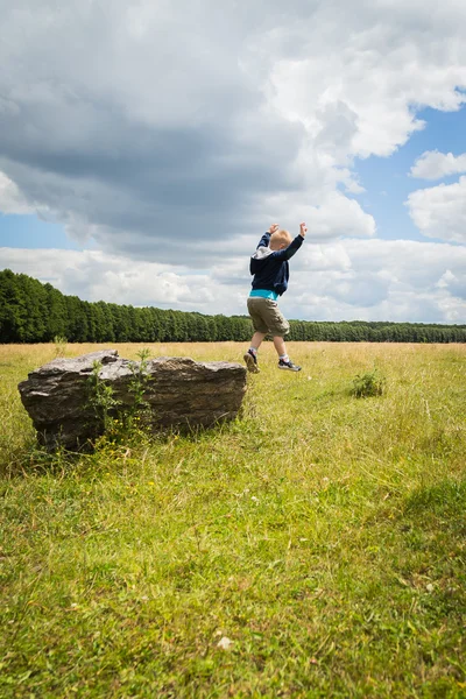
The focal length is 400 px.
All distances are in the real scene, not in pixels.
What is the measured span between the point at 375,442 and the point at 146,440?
9.82 feet

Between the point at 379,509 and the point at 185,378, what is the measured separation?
331 cm

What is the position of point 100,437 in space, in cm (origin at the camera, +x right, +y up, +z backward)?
(-176, -117, -538)

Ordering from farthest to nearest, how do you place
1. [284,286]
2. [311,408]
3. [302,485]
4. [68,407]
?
1. [284,286]
2. [311,408]
3. [68,407]
4. [302,485]

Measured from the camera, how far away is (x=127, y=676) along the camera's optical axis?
216 cm

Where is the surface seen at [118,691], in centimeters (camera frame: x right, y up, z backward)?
(-59, -176, -208)

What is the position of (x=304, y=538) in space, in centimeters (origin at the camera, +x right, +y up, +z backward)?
(58, -154, -330)

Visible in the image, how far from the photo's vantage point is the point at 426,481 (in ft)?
12.4

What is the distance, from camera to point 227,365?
6363 millimetres

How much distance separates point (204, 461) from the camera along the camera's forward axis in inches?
204

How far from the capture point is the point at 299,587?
2.78 meters

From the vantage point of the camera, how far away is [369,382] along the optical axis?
7598 millimetres

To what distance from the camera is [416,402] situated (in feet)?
21.1

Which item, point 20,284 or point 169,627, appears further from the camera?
point 20,284

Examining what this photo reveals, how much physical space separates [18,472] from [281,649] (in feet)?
13.1

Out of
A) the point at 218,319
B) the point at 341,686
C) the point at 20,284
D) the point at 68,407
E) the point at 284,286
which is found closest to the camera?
the point at 341,686

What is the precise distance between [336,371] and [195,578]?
306 inches

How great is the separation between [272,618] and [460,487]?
213 cm

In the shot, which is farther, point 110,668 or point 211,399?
point 211,399

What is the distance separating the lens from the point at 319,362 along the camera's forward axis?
11297mm

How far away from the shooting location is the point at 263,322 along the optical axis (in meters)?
8.98

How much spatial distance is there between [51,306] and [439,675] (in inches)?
1825

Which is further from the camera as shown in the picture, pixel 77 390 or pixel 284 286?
pixel 284 286
